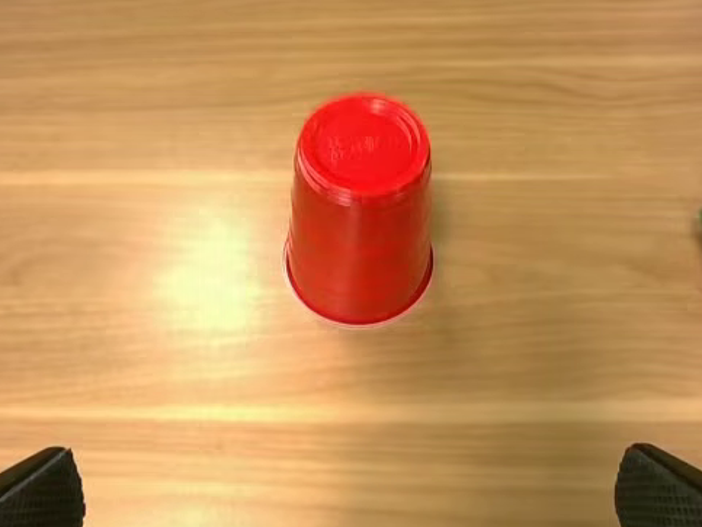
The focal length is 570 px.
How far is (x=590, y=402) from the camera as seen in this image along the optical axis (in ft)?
1.071

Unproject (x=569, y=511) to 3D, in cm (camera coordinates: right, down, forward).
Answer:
(11.6, 13.3, 29.8)

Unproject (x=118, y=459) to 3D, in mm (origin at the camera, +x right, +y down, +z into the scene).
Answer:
(-128, 108, 306)

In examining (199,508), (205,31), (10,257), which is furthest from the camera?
(205,31)

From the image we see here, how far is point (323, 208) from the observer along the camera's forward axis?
265 millimetres

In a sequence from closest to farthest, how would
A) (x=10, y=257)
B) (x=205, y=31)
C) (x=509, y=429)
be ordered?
1. (x=509, y=429)
2. (x=10, y=257)
3. (x=205, y=31)

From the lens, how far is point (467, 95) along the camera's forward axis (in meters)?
0.433

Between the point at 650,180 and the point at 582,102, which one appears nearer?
the point at 650,180

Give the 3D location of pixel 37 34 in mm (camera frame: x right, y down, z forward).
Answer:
(-250, -183, 452)

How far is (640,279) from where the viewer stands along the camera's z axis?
0.365 metres

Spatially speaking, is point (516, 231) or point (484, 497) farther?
point (516, 231)

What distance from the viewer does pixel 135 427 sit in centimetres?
31.4

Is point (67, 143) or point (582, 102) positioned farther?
point (582, 102)

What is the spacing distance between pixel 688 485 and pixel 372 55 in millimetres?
424

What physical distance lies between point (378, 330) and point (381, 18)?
0.887 feet

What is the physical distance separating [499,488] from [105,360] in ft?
0.774

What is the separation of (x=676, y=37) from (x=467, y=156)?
0.219 meters

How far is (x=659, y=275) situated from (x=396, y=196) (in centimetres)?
21.1

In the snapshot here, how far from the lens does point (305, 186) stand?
26.6cm

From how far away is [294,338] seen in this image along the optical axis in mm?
341

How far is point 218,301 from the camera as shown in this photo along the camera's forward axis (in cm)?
35.1

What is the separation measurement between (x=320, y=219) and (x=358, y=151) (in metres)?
0.037

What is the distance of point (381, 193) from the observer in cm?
25.5
